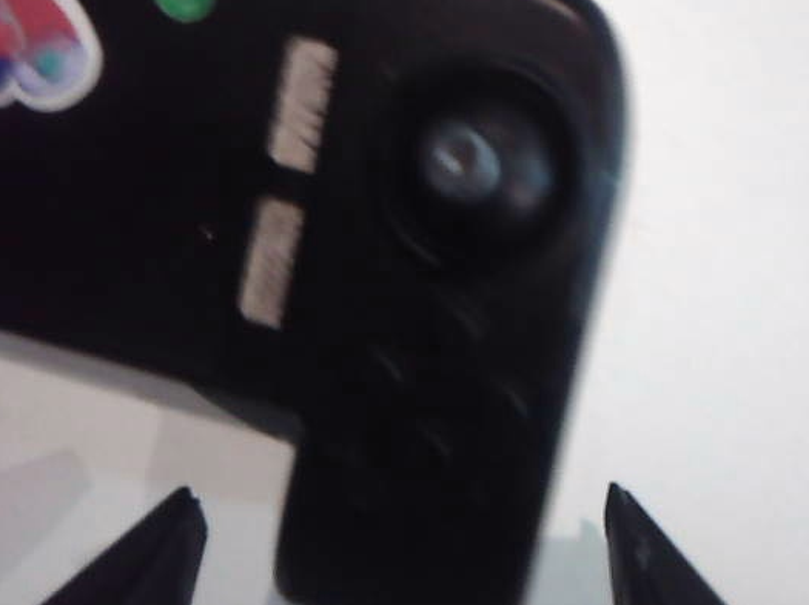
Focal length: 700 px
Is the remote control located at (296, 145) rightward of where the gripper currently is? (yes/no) No
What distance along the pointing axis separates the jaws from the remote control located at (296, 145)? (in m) 0.035 m
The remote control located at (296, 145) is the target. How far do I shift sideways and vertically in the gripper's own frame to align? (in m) Left by 0.018 m and up by 0.039 m
